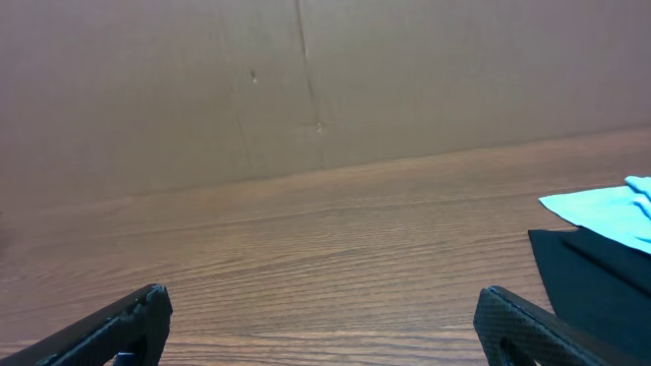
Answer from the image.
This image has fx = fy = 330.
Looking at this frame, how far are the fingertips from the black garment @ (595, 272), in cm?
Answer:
32.7 cm
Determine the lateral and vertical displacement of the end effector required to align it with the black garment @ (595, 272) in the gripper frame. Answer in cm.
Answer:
right 24.9 cm, down 13.0 cm
